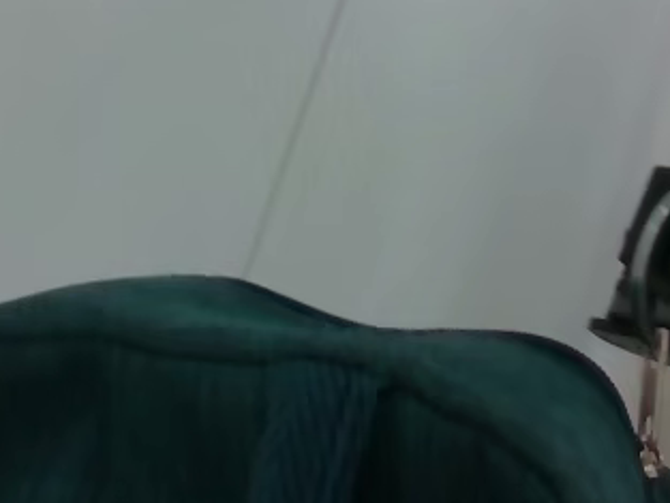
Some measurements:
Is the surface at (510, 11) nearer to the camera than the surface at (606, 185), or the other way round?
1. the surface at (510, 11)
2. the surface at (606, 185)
1. the surface at (510, 11)
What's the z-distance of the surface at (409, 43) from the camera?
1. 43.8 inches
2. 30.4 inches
2. 30.4 inches
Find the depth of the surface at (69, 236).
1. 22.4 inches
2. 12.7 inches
1. 22.4 inches
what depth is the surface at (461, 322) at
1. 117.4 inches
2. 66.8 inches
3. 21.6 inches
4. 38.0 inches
4. 38.0 inches
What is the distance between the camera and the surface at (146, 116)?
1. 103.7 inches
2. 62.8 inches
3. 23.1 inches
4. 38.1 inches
3. 23.1 inches
